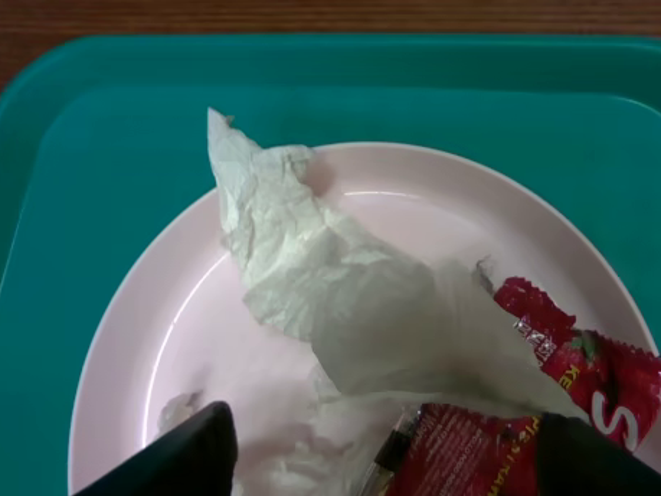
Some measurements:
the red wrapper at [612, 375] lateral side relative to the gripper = right
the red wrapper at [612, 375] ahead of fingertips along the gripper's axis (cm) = 3.5
